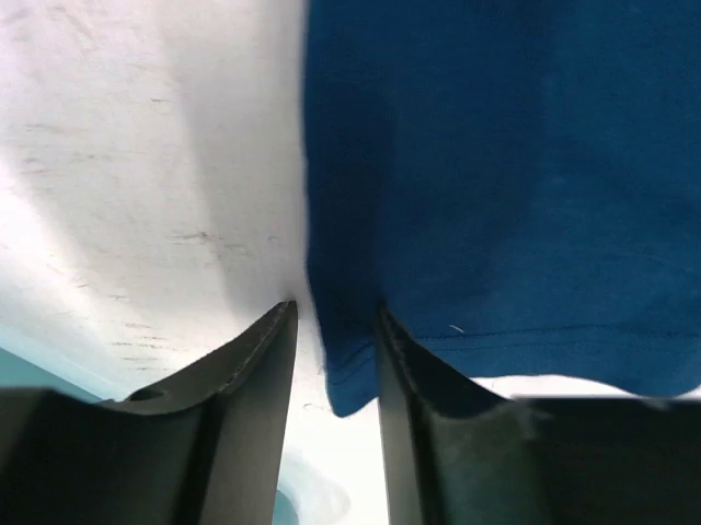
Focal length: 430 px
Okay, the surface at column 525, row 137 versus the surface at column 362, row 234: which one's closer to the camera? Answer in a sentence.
The closer one is the surface at column 525, row 137.

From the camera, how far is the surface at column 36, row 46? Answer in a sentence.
Its depth is about 0.097 metres.

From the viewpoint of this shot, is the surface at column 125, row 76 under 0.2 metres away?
yes

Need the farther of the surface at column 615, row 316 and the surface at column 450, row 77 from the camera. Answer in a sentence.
That's the surface at column 615, row 316.

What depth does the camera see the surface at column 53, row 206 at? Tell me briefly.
0.125 metres or so.

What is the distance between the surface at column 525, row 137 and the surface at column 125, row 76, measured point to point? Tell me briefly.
~0.097 metres

